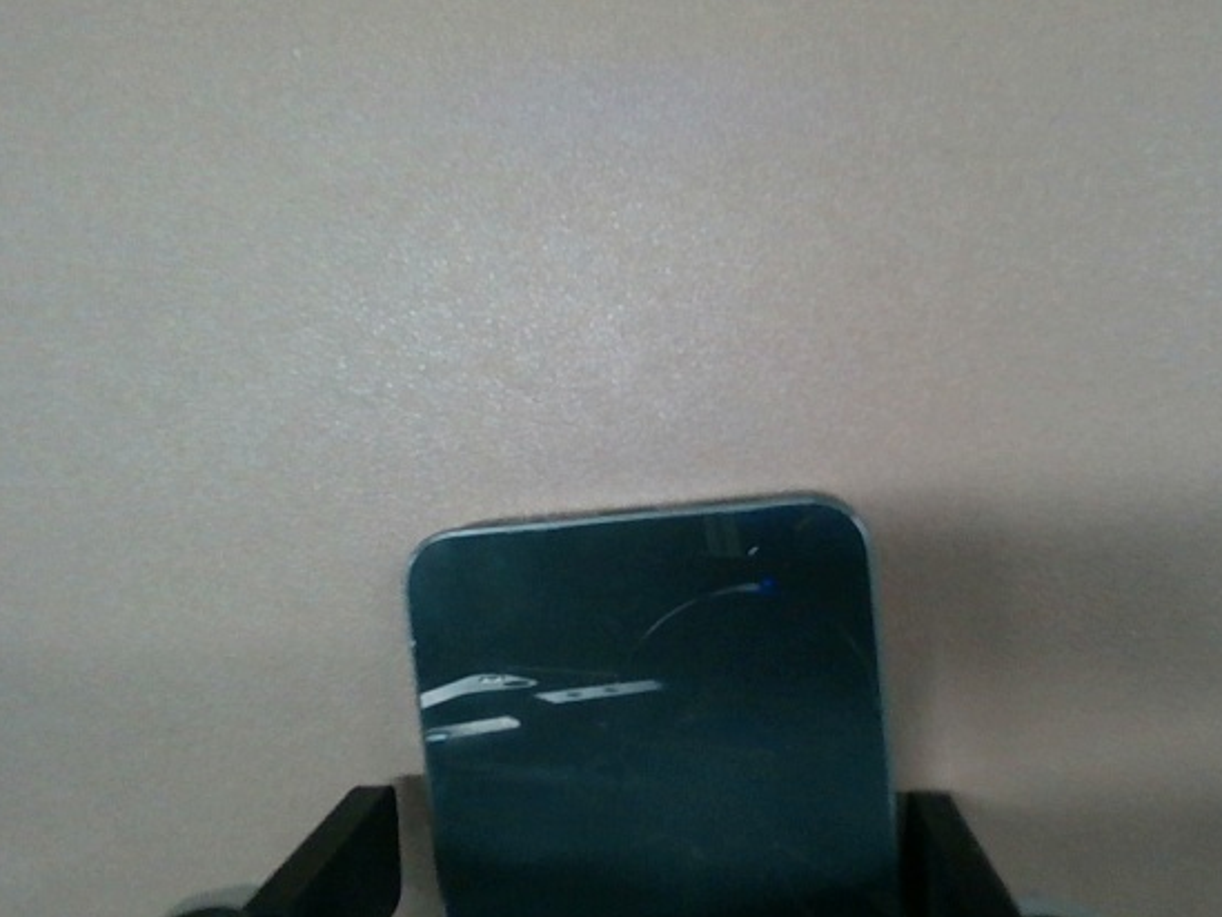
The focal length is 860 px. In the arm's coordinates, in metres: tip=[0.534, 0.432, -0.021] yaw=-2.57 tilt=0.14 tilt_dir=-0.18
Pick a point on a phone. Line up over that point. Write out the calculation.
Phone: at (659, 753)
Where the gripper would land: (658, 813)
Gap right in the image ≈ 0.005 m
Gap up in the image ≈ 0.021 m
Image right, in the arm's axes = (cos(yaw), sin(yaw)) = (cos(-2.57), sin(-2.57)) = (-0.841, -0.541)
Image up, in the arm's axes = (-sin(yaw), cos(yaw)) = (0.541, -0.841)
Move = gap right * image right + gap up * image up = 0.005 * (-0.841, -0.541) + 0.021 * (0.541, -0.841) = (0.007, -0.020) m
Goal = tip + move = (0.534, 0.432) + (0.007, -0.020) = (0.541, 0.412) m
Distance to move = sqrt(0.007^2 + (-0.020)^2) = 0.021 m
Lined up before moving (within 0.02 m)? 0.021 >= 0.02, so no
